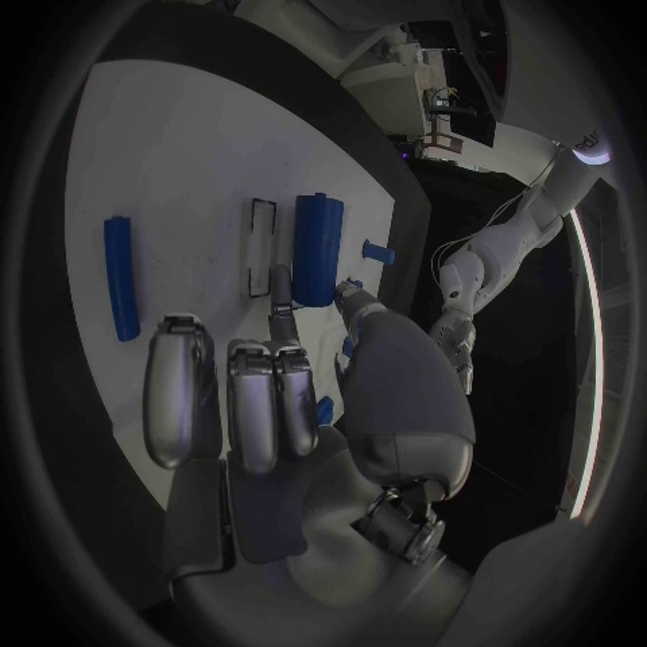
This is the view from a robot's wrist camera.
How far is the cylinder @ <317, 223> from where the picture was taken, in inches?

4.5 inches.

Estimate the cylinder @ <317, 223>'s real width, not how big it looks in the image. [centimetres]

3.0 centimetres.

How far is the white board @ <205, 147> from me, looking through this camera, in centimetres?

7.7 centimetres.

